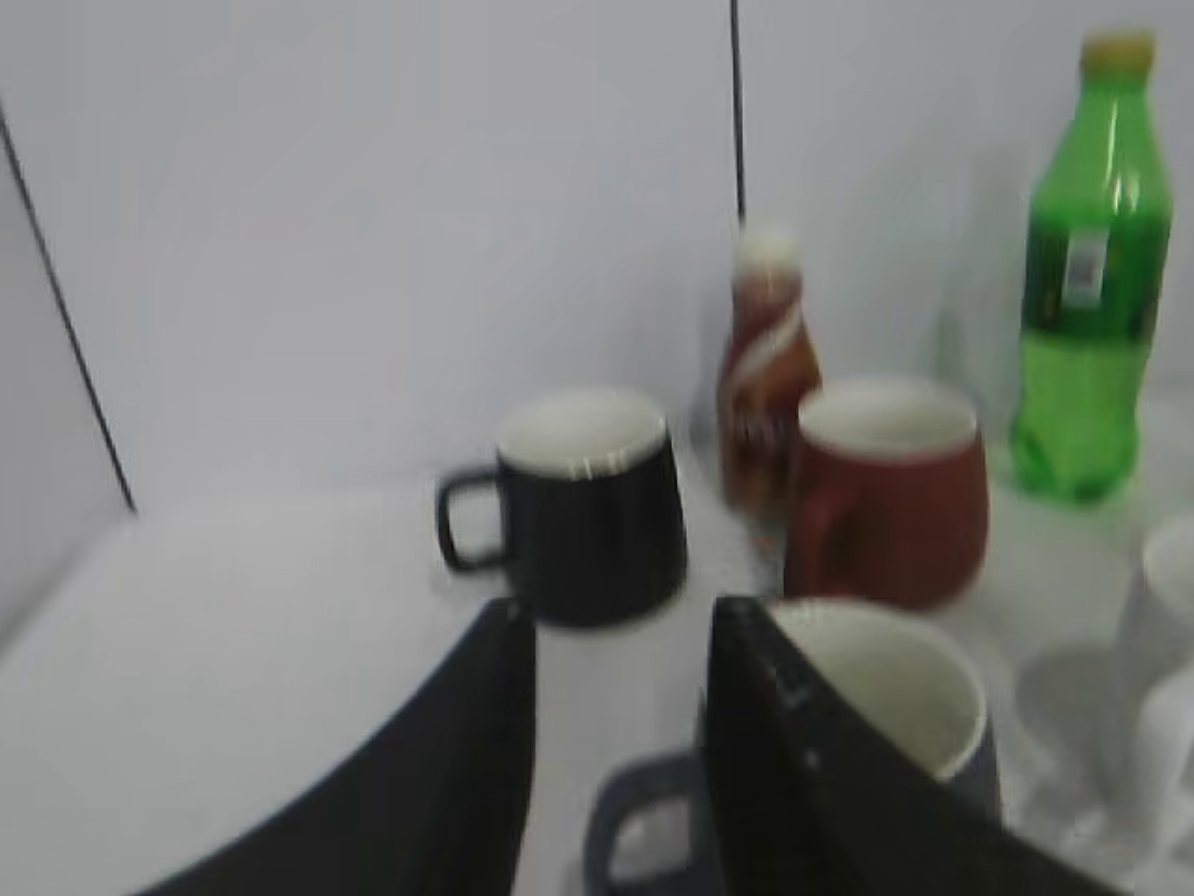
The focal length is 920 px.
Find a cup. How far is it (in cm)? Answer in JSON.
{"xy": [590, 551], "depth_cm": 40.1}
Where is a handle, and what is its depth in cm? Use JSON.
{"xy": [471, 480], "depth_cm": 41.7}
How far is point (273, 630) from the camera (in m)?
0.441
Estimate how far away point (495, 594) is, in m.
0.450
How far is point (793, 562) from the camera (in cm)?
37.7
